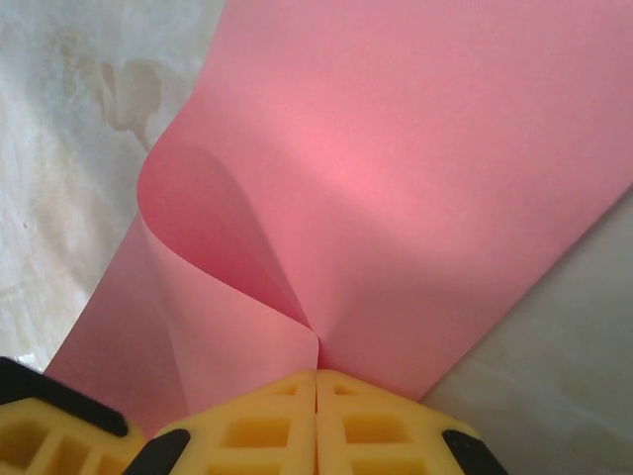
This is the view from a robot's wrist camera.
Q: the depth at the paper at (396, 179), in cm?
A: The depth is 7 centimetres.
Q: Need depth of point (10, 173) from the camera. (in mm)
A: Around 210 millimetres.
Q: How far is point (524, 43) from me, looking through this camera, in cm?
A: The camera is 6 centimetres from point (524, 43).
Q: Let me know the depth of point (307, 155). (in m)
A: 0.08 metres or so.
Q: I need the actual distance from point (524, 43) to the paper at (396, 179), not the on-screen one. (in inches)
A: Looks like 1 inch.
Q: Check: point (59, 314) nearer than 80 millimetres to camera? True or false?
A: false
